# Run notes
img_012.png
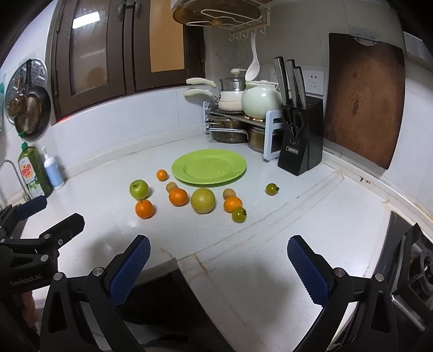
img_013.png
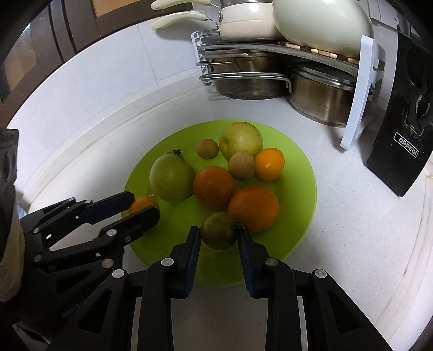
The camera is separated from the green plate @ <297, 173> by 163 millimetres.
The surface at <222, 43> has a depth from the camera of 247 millimetres.
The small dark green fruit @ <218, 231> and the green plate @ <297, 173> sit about 109 millimetres from each other.
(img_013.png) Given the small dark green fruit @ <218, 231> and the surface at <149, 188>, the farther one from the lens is the surface at <149, 188>.
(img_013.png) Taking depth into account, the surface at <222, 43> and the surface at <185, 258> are 369 millimetres apart.
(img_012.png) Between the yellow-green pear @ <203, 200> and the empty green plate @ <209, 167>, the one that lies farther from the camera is the empty green plate.
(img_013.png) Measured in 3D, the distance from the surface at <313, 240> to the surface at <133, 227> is 155 millimetres.
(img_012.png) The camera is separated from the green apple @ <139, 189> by 360 millimetres.
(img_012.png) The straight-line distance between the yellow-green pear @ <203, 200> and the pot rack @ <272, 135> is 323 millimetres.
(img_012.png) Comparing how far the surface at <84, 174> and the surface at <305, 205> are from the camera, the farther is the surface at <84, 174>.
